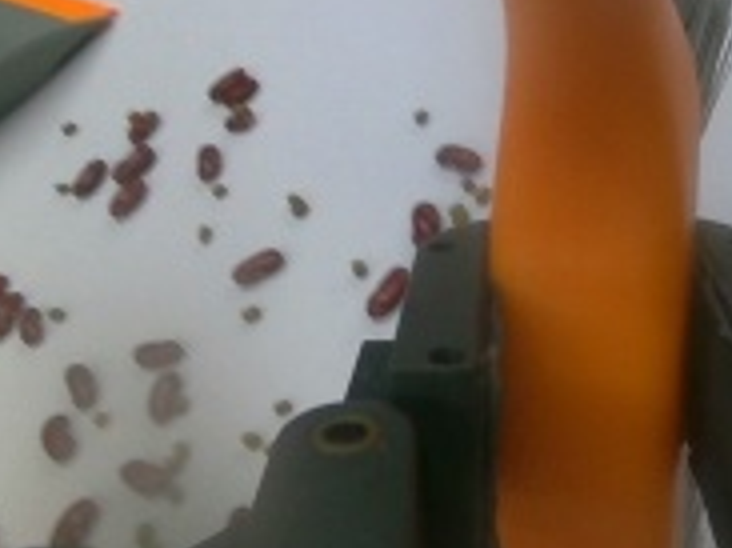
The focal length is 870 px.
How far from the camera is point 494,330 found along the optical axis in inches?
3.33

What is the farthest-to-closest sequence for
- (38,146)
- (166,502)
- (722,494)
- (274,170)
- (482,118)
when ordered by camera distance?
(38,146), (274,170), (482,118), (166,502), (722,494)

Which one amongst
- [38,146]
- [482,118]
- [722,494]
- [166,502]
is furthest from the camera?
[38,146]

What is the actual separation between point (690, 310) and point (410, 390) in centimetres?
3.3

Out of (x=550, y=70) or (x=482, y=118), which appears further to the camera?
(x=482, y=118)

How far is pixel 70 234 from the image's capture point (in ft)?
1.064

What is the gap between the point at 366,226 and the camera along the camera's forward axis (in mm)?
276

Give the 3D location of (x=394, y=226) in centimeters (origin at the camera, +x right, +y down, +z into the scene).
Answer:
(1.0, -1.5, 27.2)

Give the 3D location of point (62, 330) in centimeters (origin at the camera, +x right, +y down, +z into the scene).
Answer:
(-9.6, 1.8, 30.1)

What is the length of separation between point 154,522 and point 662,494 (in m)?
0.193

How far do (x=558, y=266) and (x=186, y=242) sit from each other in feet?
0.762

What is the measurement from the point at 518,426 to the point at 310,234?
202mm

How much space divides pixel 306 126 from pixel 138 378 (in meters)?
0.100

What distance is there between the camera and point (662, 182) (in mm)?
80

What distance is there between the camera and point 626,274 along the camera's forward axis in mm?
82

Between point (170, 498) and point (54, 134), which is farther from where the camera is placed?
point (54, 134)

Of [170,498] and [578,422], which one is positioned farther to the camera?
[170,498]

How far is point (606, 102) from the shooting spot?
0.078m

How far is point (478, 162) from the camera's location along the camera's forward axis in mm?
271

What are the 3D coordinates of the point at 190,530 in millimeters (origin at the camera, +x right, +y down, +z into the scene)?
(-45, 68, 245)

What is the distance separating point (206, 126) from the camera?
32.8 centimetres

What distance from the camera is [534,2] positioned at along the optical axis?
0.079m

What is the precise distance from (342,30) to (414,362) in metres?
0.272
